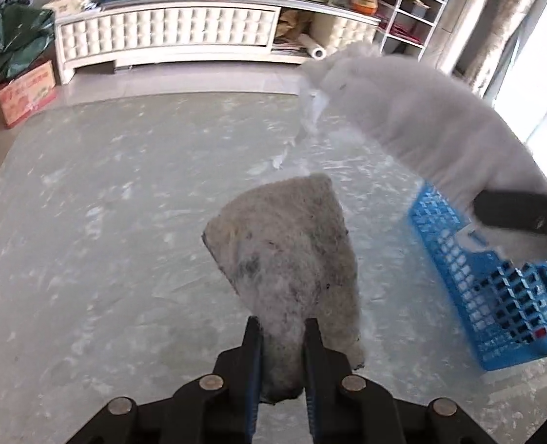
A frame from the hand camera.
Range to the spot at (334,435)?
The camera is 0.059 m from the spot at (334,435).
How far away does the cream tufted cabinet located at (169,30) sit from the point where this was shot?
1.210 m or so.
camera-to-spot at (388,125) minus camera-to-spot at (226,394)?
0.065 m behind.
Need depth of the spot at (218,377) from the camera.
Depth: 0.075 m.
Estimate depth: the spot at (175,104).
Roughly 0.405 m from the viewpoint.
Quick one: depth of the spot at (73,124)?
Around 0.350 m.
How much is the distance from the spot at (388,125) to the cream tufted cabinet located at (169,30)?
Approximately 1.526 m.
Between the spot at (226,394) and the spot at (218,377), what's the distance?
roughly 0.006 m
